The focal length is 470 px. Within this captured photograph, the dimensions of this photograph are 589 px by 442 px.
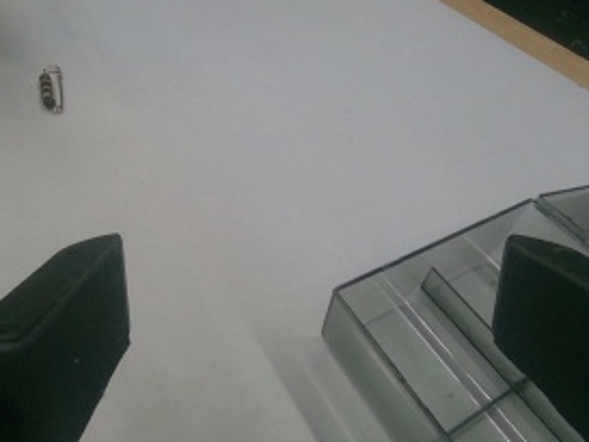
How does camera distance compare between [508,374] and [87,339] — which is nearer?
[87,339]

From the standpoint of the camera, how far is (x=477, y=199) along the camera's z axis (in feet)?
0.998

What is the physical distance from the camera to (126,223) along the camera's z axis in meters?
0.248

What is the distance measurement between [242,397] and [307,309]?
5.4 centimetres

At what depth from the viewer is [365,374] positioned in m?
0.187

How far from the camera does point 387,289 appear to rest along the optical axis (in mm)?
212

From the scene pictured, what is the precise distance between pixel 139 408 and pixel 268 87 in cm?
25.2

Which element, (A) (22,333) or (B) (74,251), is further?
(B) (74,251)

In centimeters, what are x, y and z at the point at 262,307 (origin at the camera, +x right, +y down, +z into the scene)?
(-1.6, 4.2, 22.6)

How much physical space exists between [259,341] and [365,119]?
19.8cm

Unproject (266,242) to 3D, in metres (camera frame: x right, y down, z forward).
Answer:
(-0.016, 0.012, 0.254)

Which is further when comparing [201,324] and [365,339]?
[201,324]

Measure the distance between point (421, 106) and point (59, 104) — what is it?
0.264 m

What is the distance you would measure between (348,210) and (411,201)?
0.139 feet

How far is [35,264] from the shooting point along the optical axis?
22.1 centimetres

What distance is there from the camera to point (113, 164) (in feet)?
0.908

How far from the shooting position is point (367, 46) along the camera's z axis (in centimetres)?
42.7

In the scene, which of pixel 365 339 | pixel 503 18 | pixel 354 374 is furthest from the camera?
pixel 503 18

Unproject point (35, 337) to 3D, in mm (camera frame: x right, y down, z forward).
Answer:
(-35, 16, 60)

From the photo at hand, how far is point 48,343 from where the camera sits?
6.3 cm

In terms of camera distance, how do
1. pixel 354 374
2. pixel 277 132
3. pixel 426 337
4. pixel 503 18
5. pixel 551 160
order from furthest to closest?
pixel 503 18, pixel 551 160, pixel 277 132, pixel 426 337, pixel 354 374

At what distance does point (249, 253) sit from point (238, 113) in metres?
0.127

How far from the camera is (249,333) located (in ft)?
0.708
